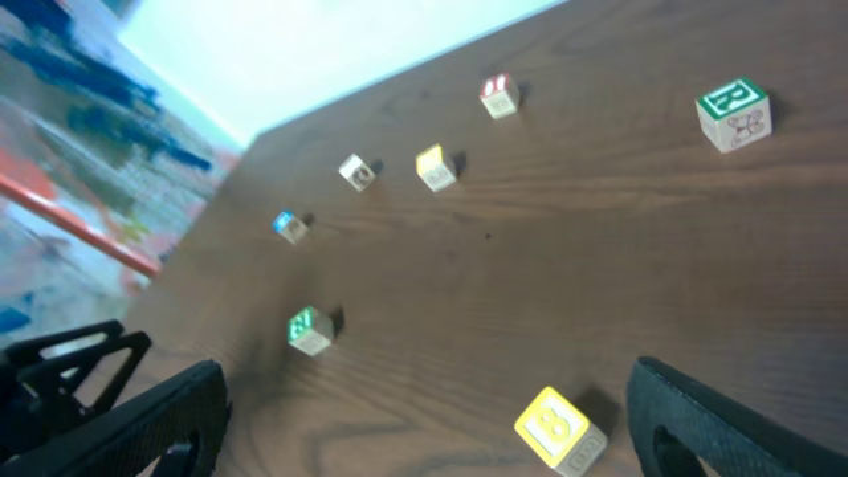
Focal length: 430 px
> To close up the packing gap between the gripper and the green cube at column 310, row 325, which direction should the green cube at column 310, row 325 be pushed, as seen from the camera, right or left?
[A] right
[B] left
[A] right
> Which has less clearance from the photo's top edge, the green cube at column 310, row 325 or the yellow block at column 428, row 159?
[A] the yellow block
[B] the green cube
[A] the yellow block
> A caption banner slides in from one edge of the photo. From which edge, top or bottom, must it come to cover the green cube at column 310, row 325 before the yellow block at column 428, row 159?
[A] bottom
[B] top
[A] bottom
